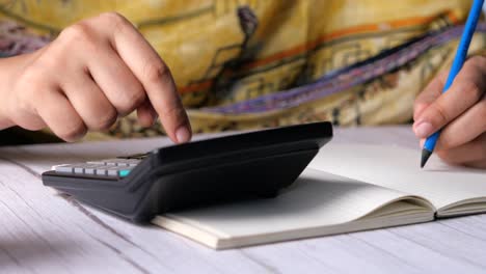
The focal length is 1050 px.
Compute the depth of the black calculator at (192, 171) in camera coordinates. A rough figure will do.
637 mm
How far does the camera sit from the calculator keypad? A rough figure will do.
689 mm
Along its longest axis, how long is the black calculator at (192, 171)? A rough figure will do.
184 mm
